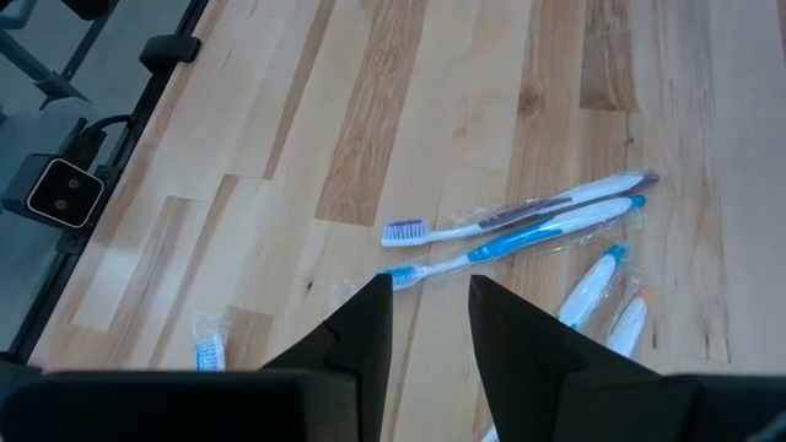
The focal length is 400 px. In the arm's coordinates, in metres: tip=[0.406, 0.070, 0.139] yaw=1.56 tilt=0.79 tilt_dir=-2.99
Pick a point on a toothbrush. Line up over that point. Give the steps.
Toothbrush: pixel (408, 232)
Spot straight below the gripper: (449, 350)
Offset right in the image ≈ -0.023 m
Offset up in the image ≈ 0.072 m
Image right, in the arm's axes = (cos(yaw), sin(yaw)) = (cos(1.56), sin(1.56)) = (0.011, 1.000)
Image up, in the arm's axes = (-sin(yaw), cos(yaw)) = (-1.000, 0.011)
Move = offset right * image right + offset up * image up = -0.023 * (0.011, 1.000) + 0.072 * (-1.000, 0.011) = (-0.072, -0.022) m
New position = tip + move = (0.406, 0.070) + (-0.072, -0.022) = (0.334, 0.048) m
Distance to move = sqrt((-0.072)^2 + (-0.022)^2) = 0.075 m
Lined up before the move (within 0.02 m)? 0.075 >= 0.02, so no
